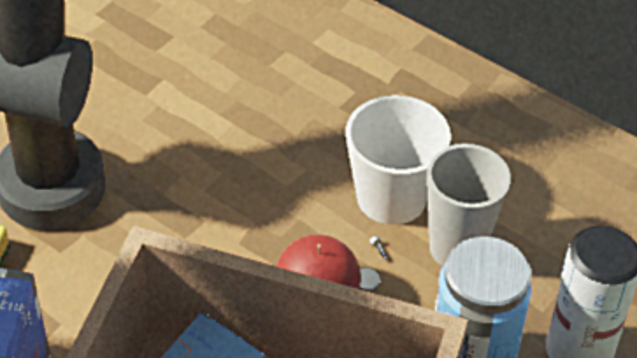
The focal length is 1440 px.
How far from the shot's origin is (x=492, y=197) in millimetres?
1201

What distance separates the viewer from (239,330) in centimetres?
113.2

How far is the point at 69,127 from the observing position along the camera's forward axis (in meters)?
1.153

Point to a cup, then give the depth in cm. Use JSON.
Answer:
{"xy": [464, 185], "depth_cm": 121.4}

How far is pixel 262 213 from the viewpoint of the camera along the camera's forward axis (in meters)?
1.258

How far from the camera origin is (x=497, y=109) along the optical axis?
1.343 metres

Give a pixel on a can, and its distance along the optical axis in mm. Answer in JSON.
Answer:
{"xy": [594, 300], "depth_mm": 1079}

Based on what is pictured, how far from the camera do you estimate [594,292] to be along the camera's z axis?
1071mm
